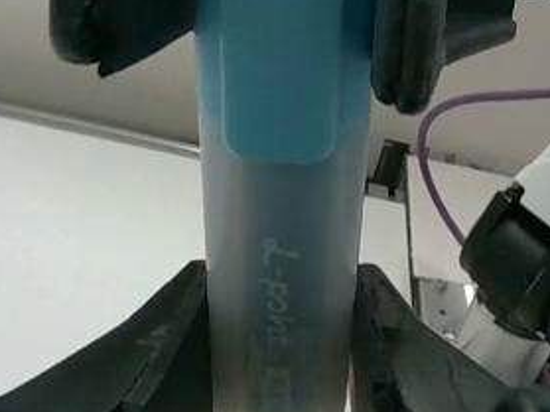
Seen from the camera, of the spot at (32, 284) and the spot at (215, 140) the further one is the spot at (32, 284).
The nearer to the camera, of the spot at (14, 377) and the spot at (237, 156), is the spot at (237, 156).
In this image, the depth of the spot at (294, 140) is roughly 100 mm.
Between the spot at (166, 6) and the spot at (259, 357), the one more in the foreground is the spot at (166, 6).
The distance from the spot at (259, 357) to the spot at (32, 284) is 494 mm.
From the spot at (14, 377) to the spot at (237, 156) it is 456 mm.
